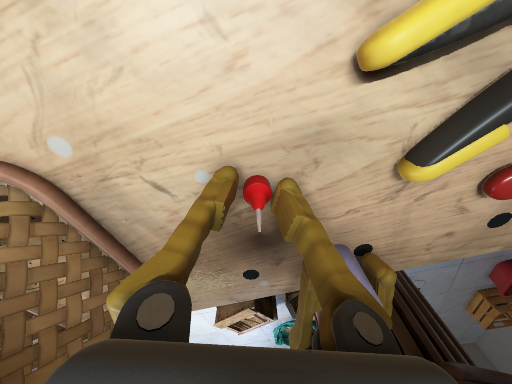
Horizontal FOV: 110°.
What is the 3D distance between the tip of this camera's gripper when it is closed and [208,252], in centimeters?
8.8

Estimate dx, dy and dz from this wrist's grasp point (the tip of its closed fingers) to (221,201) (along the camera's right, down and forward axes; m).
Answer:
(-0.018, 0.007, -0.039)

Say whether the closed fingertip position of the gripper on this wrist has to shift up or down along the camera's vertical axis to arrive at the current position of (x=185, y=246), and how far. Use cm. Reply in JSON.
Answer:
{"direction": "down", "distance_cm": 2.3}

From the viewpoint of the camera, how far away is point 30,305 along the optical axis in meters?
0.109

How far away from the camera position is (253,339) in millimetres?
2348

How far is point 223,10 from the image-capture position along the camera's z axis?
85 mm

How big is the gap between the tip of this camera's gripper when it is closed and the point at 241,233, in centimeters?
5.1

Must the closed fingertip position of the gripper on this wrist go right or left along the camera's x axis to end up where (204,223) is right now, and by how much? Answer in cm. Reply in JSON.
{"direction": "left", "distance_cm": 2.4}

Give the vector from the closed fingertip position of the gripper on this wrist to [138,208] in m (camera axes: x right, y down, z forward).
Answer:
(-0.095, 0.015, 0.011)

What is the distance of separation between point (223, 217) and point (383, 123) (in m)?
0.116

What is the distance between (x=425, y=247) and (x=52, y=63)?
31.7 centimetres

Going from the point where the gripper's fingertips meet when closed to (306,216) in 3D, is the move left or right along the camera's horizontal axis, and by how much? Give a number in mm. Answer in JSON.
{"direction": "right", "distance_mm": 29}

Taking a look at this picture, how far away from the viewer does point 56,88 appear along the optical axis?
10.0cm

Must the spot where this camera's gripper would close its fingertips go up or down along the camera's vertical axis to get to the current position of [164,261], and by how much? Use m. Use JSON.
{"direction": "down", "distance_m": 0.026}

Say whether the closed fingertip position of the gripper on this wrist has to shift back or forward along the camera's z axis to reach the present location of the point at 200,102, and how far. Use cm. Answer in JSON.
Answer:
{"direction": "back", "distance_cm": 3.0}

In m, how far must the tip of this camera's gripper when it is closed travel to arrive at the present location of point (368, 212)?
0.101

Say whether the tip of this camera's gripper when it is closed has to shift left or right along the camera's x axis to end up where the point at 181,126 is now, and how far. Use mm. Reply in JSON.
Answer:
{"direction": "left", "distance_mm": 46}

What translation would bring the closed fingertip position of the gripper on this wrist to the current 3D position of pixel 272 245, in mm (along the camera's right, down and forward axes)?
(16, 54, 40)

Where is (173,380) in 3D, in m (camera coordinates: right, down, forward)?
(-0.014, 0.032, 0.031)
